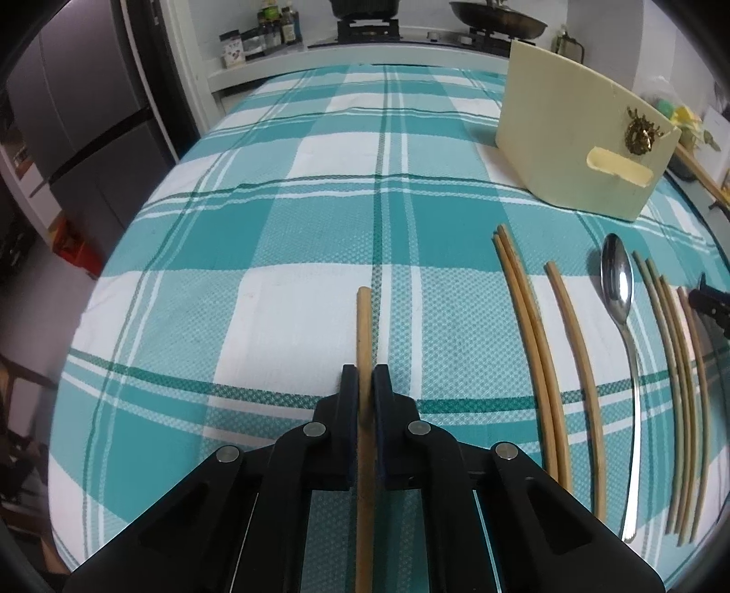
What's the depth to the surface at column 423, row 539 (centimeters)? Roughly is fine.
8 cm.
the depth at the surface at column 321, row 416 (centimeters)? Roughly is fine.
9 cm.
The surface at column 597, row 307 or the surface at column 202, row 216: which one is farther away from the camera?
The surface at column 202, row 216.
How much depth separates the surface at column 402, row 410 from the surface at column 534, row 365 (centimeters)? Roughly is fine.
3 cm.
